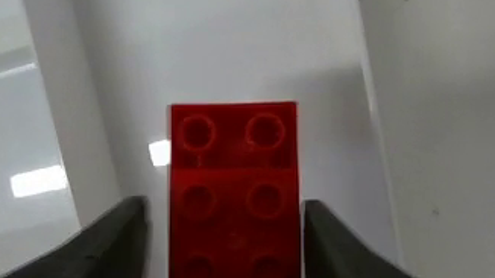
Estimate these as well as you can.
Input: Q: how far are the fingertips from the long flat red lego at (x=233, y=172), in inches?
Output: 0.8
